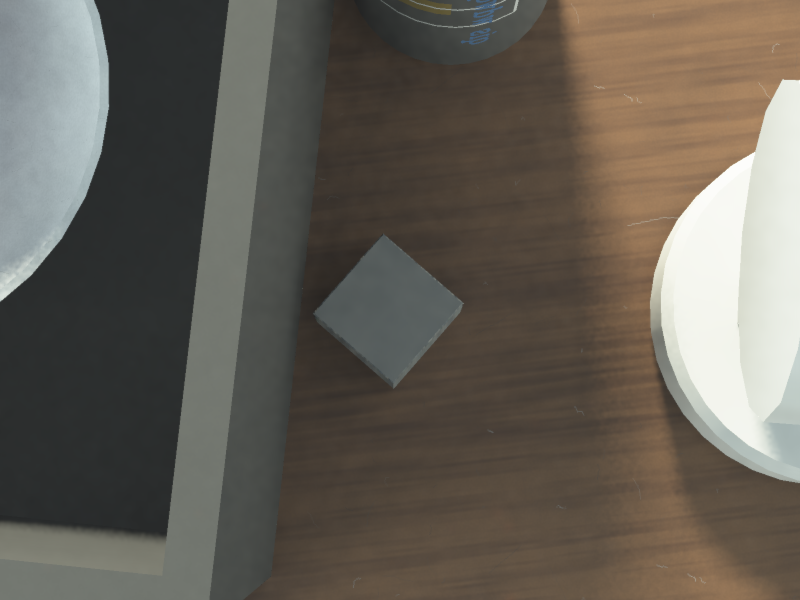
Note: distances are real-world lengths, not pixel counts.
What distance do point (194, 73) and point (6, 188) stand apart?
0.327 ft

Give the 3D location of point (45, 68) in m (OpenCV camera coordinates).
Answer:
(-0.123, -0.080, 0.600)

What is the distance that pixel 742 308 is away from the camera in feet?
1.744

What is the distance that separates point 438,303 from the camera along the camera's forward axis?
0.621 m

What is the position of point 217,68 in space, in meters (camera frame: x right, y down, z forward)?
(-0.070, -0.089, 0.666)

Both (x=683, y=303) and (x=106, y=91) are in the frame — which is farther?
(x=683, y=303)

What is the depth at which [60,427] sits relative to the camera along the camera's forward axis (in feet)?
2.141

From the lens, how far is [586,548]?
651 millimetres

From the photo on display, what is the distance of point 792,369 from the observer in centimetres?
45.8

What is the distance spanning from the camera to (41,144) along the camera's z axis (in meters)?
0.598

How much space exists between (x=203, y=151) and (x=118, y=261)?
5.3 cm

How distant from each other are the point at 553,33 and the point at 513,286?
10.0 centimetres

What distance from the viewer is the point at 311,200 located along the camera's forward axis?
25.93 inches

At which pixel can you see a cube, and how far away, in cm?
(388,310), 62.1 cm

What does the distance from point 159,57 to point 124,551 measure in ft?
0.751

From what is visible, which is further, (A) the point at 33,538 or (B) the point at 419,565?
(B) the point at 419,565

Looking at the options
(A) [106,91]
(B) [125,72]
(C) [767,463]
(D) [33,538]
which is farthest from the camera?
(B) [125,72]

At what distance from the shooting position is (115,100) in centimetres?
66.5
